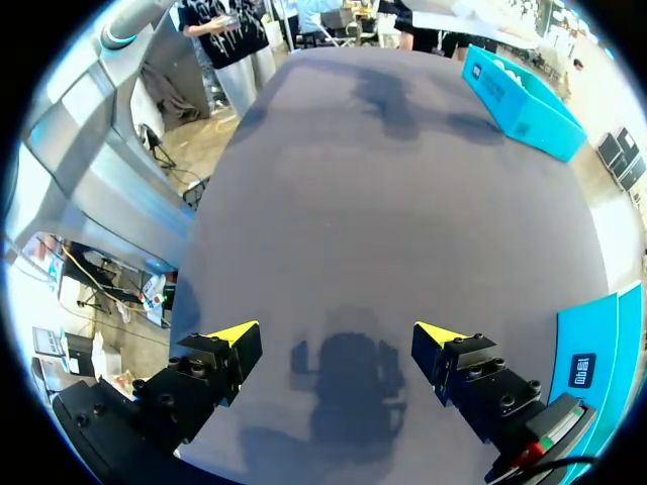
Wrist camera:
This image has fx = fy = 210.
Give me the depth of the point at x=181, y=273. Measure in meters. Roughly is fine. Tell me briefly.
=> Roughly 0.28m.
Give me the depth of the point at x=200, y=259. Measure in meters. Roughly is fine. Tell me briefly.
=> Roughly 0.29m.
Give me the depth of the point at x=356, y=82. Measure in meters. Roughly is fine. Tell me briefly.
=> Roughly 0.43m.
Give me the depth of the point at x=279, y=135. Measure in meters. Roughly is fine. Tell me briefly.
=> Roughly 0.37m.
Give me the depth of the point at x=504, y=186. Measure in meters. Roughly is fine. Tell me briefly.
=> Roughly 0.29m.
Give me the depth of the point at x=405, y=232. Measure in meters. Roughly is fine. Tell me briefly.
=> Roughly 0.27m.
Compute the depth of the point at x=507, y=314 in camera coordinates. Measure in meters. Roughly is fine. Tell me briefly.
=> About 0.22m from the camera.
